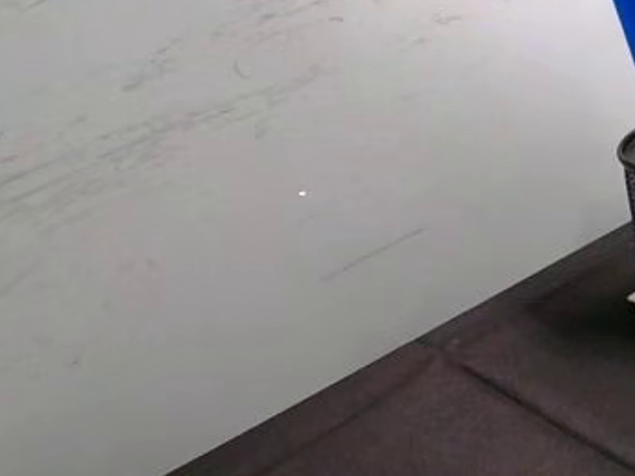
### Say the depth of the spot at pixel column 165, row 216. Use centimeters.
Along the camera's viewing axis, the spot at pixel column 165, row 216 is 65.5 cm out.

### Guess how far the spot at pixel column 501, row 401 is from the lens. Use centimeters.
The camera is separated from the spot at pixel column 501, row 401 by 37.4 cm.

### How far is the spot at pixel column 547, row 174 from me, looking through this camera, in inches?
The spot at pixel column 547, row 174 appears at a camera distance of 31.0 in.

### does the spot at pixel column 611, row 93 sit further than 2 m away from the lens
Nope.

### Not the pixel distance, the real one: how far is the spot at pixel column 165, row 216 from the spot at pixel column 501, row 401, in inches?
The straight-line distance between the spot at pixel column 165, row 216 and the spot at pixel column 501, row 401 is 14.9 in.

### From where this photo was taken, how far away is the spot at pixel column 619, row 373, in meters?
The spot at pixel column 619, row 373 is at a depth of 0.362 m.

